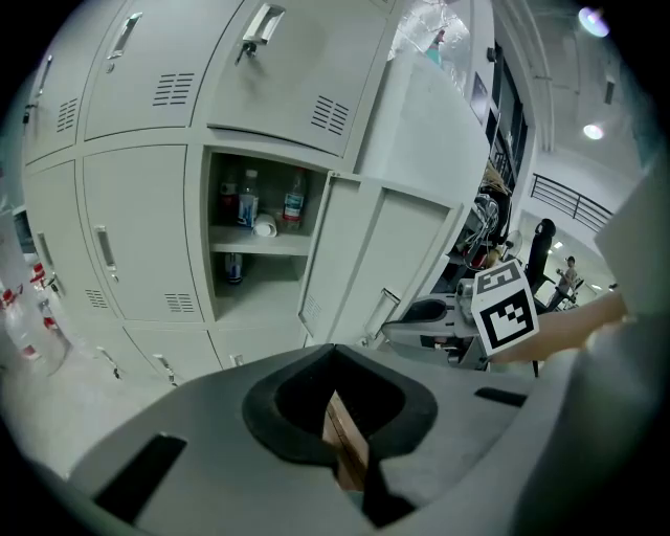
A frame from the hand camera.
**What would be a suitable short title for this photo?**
Gripper facing an open storage compartment

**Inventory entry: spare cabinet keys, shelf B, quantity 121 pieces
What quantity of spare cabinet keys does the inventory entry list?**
The entry lists 121 pieces.

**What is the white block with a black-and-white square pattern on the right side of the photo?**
It is a block carrying printed fiducial markers, the kind used for visual tracking.

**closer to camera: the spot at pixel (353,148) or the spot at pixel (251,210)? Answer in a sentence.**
The nearer to the camera, of the spot at pixel (353,148) and the spot at pixel (251,210), is the spot at pixel (353,148).

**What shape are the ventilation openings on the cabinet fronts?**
They are narrow, elongated slots arranged in rows.

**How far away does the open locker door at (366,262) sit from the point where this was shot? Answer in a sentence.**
The open locker door at (366,262) has a depth from the camera of 274 mm.

